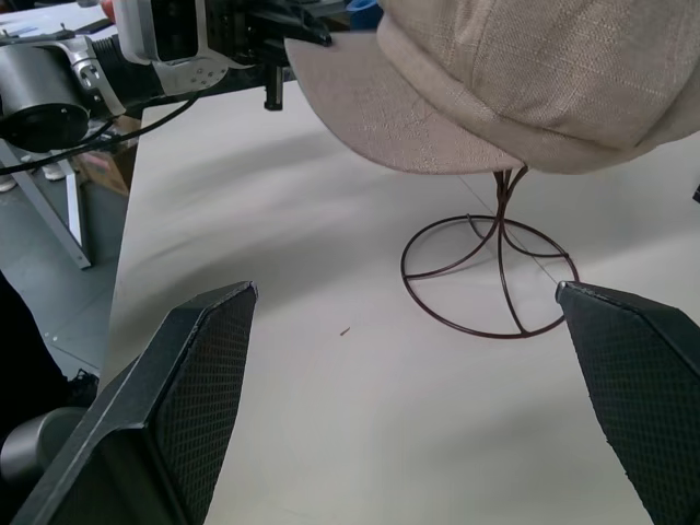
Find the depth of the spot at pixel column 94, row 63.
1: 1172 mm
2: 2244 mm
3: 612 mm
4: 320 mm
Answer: 4: 320 mm
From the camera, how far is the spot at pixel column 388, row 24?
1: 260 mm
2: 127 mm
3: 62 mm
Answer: 1: 260 mm
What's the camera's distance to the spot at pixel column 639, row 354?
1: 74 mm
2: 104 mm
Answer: 1: 74 mm
